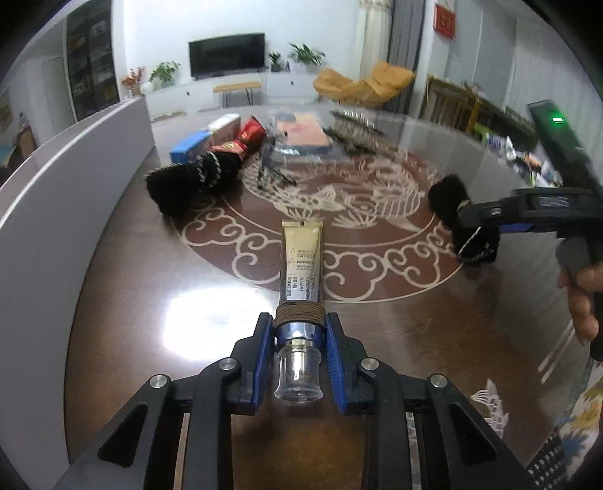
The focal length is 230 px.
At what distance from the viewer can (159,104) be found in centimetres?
189.4

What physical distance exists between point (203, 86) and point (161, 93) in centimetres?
51.9

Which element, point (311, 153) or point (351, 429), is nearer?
point (351, 429)

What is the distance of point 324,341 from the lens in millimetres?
113

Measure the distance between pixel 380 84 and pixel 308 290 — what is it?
7.553ft

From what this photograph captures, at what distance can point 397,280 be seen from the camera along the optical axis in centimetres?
16.7

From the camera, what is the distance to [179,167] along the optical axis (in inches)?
6.94

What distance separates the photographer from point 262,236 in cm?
18.9

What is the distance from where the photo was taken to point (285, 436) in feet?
0.32

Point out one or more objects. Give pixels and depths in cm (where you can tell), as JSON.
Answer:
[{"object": "pale fish medallion", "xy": [332, 211], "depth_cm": 21.5}, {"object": "counter", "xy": [124, 302], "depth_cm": 13.6}, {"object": "grey panel", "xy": [68, 173]}, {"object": "gold tube", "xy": [302, 260], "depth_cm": 15.0}, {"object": "red packet", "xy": [245, 140], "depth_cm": 25.9}]

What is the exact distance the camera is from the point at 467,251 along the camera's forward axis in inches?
6.87

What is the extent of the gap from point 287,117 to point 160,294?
1.198ft

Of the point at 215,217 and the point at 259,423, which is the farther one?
the point at 215,217

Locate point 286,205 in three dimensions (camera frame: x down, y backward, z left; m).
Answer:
(-0.052, -0.218, 0.009)

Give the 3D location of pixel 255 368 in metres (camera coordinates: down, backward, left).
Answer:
(0.040, -0.078, 0.015)

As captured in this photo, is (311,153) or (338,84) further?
(338,84)

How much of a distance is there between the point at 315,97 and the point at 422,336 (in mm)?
2835

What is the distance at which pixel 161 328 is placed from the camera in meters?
0.13
